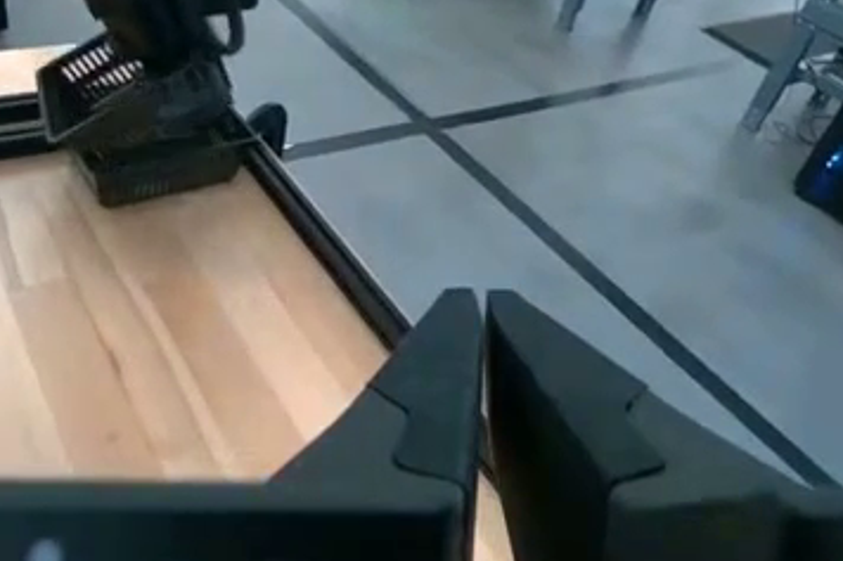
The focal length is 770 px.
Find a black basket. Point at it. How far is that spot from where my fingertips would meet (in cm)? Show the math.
Where the fingertips would meet: pixel (469, 332), depth ≈ 10.9 cm
Black basket: pixel (164, 169), depth ≈ 67.7 cm
Ahead = object depth - fingertip depth = 67.7 - 10.9 = 56.8 cm
Right of the fingertips ≈ -21.5 cm
Down from the fingertips ≈ -4.8 cm
Distance = √(ahead² + right² + down²) = √(56.8² + (-21.5)² + (-4.8)²) = 60.9 cm
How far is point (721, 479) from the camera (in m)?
0.059
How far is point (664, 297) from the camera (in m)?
2.156
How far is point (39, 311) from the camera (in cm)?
56.7
